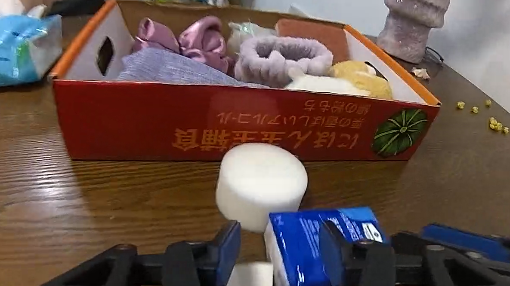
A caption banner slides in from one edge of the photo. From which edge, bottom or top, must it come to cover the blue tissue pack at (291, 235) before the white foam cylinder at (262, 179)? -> bottom
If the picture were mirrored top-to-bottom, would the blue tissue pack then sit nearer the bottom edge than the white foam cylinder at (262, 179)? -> no
